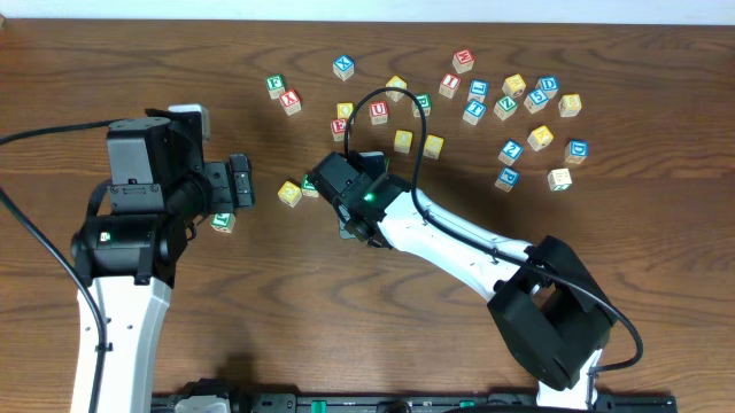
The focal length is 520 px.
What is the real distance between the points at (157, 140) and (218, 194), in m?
0.13
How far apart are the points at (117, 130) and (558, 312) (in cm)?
44.8
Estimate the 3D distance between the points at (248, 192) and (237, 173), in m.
0.03
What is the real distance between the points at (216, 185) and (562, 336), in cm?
41.1
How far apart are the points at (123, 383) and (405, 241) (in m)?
0.31
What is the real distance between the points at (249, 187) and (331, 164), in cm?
10.9
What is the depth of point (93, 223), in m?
0.46
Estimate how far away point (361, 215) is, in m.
0.62
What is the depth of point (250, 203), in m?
0.65
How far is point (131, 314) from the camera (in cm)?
43.2
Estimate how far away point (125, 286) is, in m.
0.44
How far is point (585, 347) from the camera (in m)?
0.49
